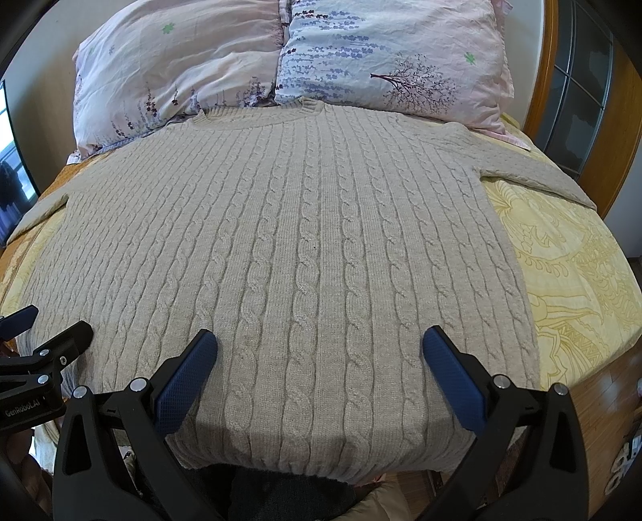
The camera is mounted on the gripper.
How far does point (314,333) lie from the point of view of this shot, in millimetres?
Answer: Around 109 mm.
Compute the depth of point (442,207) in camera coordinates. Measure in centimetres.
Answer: It's 16.7 cm away.
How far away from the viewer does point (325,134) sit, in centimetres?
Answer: Approximately 25.3 cm.
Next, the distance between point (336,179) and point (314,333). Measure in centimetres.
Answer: 12.9 cm
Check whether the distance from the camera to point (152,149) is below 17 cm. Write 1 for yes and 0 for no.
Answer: 0
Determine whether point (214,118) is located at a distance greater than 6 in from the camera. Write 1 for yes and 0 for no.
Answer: 1
